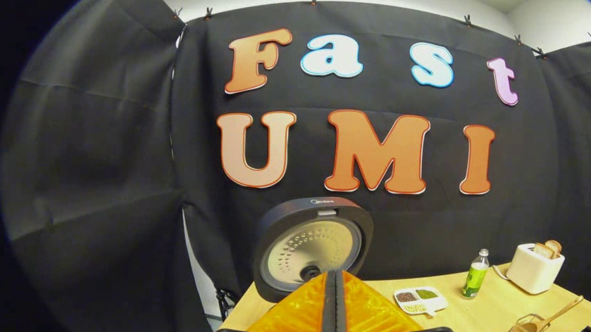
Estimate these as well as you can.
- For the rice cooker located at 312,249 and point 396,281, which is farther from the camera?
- Point 396,281
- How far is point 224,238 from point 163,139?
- 557 mm
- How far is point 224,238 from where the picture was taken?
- 951 mm
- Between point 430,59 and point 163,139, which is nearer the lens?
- Point 430,59
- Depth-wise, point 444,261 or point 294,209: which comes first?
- Point 294,209
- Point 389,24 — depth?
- 698 mm
